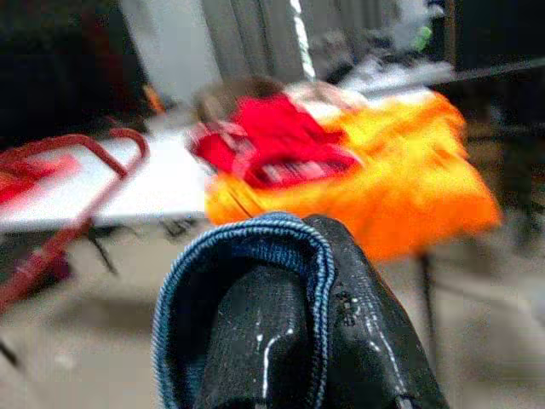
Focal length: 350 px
**Find the distance between the point at x=219, y=167 and the camera.**
713 millimeters

**how far away is the point at x=333, y=117 from the camera in this shot**
810 millimeters

**Less than 100 millimeters between the lens and the point at x=286, y=262? (yes/no)**
yes

